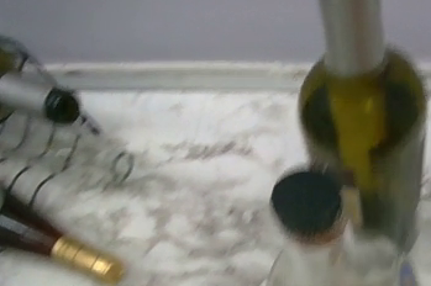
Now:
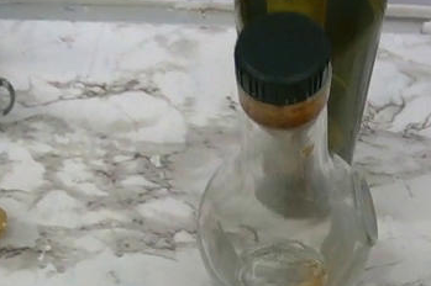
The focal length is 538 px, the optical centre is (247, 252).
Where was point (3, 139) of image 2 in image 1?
[123, 196]
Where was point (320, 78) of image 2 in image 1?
[337, 212]
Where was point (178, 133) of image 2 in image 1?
[266, 191]
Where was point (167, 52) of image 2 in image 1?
[260, 117]
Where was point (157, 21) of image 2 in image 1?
[253, 88]
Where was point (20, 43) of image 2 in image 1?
[139, 112]
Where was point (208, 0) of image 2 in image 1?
[298, 66]
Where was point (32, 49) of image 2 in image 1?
[149, 117]
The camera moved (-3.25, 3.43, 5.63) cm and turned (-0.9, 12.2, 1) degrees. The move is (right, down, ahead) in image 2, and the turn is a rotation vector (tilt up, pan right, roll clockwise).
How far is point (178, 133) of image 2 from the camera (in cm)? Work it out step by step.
Match in image 1: (266, 191)
Lens distortion: small
Corrected for the turn = (266, 191) rotated by (0.9, -12.2, -1) degrees = (149, 182)
Shift in y = 182 - 133 = 49 px
Pixels from centre = 182 - 252 = -70 px
Depth = (focal length × move down - pixels from centre × move ahead) / shift = (538 × 3.43 - (-70) × 5.63) / 49 = (1845.34 - (-394.1)) / 49 = 2239.44 / 49 = 45.7 cm
